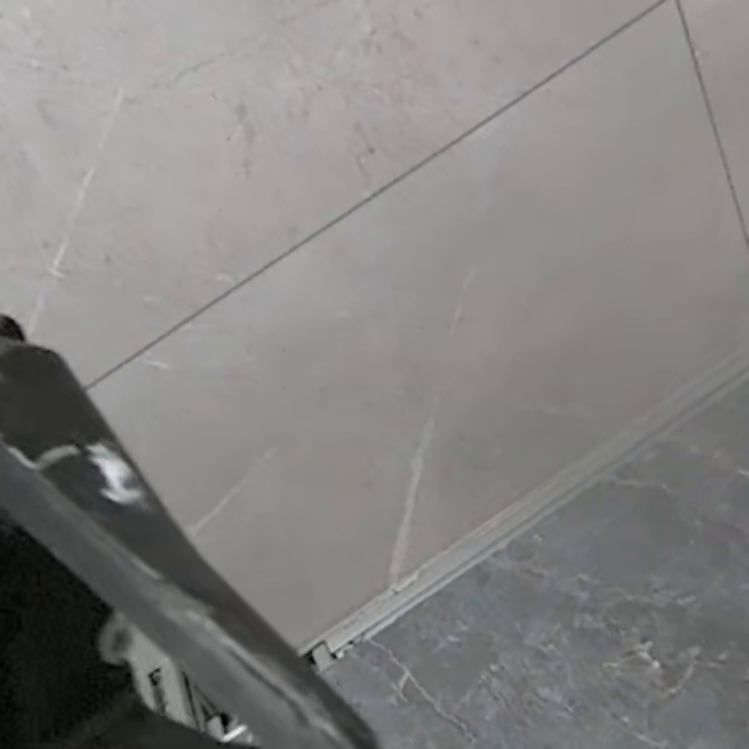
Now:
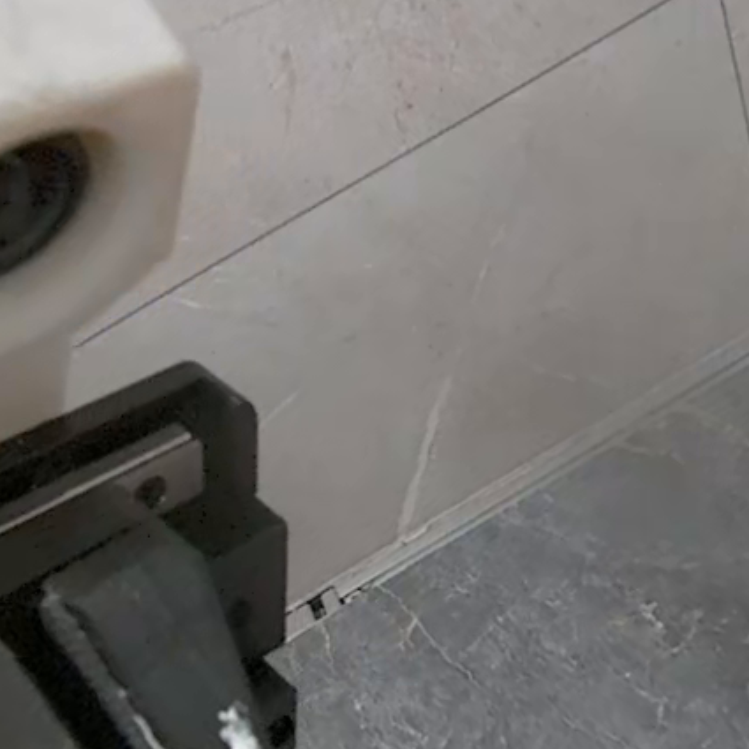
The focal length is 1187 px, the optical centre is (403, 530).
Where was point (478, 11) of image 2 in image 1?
[434, 49]
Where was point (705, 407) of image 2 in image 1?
[693, 435]
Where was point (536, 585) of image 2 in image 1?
[528, 630]
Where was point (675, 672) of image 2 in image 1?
[674, 713]
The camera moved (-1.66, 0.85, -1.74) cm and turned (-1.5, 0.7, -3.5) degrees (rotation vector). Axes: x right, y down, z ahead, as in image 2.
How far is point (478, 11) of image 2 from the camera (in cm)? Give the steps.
Match in image 1: (434, 49)
Lens distortion: small, but non-square pixels can throw off triangulation
Depth by eye: about 64.5 cm
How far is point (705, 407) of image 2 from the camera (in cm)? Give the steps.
Match in image 1: (693, 435)
Lens distortion: small, but non-square pixels can throw off triangulation
Depth by eye: about 69.6 cm
